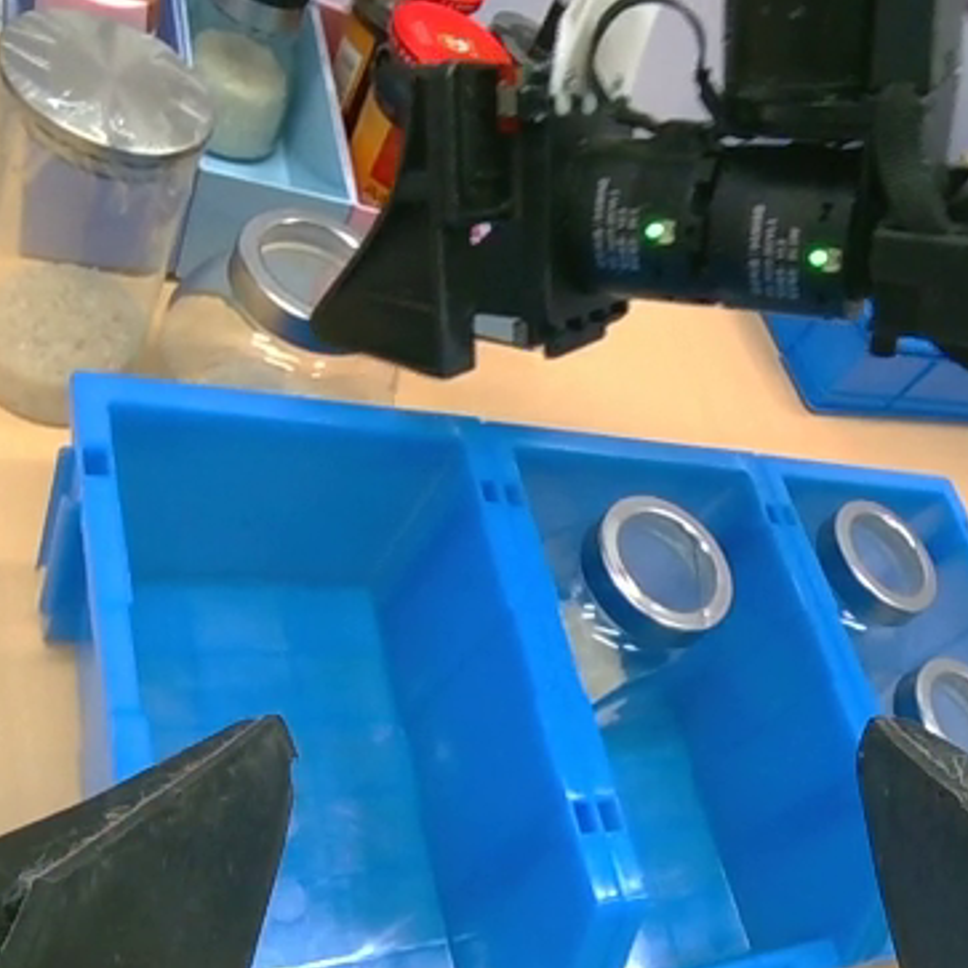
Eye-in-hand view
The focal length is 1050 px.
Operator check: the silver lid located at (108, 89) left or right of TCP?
Left.
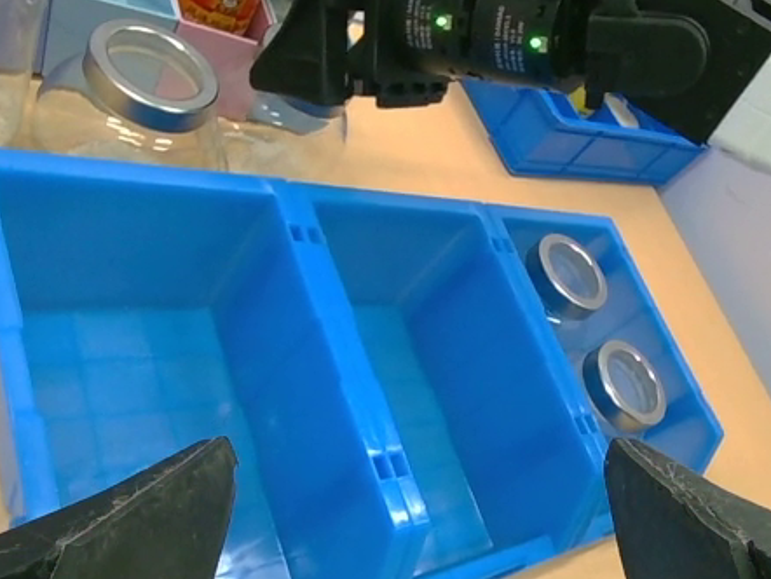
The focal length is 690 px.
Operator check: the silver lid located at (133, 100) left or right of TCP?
Left.
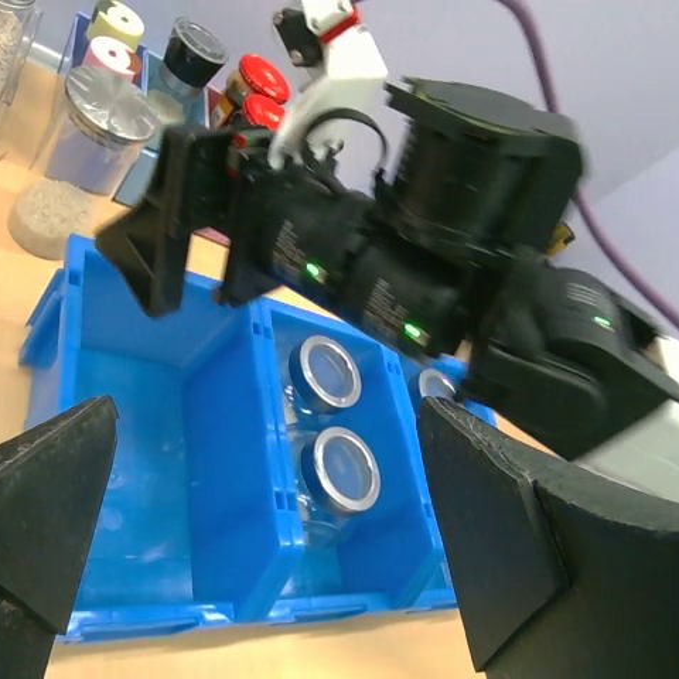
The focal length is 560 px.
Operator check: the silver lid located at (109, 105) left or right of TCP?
Left.
